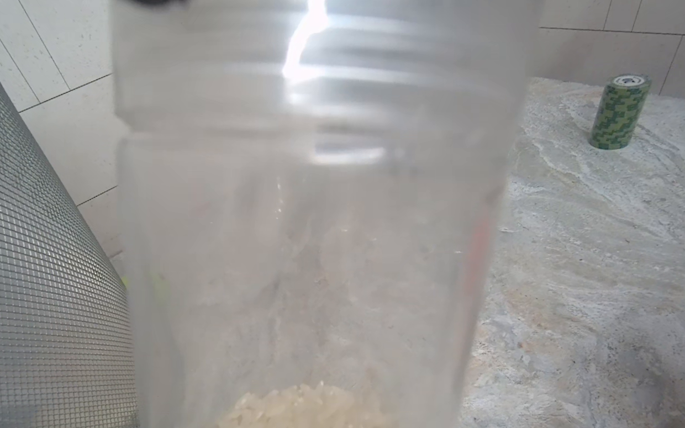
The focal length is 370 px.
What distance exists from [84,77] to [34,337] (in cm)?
36.6

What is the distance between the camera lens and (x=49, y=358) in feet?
0.669

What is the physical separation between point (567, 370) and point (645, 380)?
0.149 ft

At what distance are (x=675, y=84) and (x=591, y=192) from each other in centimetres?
32.1

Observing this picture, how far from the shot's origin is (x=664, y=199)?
41.4 centimetres

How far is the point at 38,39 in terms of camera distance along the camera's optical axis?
0.408 meters

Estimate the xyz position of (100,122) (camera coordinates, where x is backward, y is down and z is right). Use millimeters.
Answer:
(-469, -111, -320)

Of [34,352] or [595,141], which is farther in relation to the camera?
[595,141]

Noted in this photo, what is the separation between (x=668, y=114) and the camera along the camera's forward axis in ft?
1.734

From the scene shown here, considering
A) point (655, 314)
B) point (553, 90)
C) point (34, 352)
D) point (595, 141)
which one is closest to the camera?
point (34, 352)

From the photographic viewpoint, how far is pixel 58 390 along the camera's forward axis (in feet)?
0.709

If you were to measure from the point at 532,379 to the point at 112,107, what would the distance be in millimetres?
543

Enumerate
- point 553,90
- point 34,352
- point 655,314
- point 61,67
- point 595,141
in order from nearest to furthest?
1. point 34,352
2. point 655,314
3. point 61,67
4. point 595,141
5. point 553,90

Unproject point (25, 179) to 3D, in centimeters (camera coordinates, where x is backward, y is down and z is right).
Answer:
(-18.8, -1.8, -17.5)

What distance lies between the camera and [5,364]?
7.16 inches

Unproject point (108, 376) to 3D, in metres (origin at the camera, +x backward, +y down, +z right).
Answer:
(-0.248, 0.114, -0.177)

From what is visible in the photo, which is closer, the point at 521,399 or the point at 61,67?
the point at 521,399

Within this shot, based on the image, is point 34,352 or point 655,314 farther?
point 655,314

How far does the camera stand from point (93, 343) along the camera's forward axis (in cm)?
22.9

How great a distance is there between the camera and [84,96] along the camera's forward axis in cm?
45.0

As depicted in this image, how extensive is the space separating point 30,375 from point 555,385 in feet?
1.169

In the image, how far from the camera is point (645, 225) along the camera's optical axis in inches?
15.40

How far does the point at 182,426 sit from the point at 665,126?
2.044ft
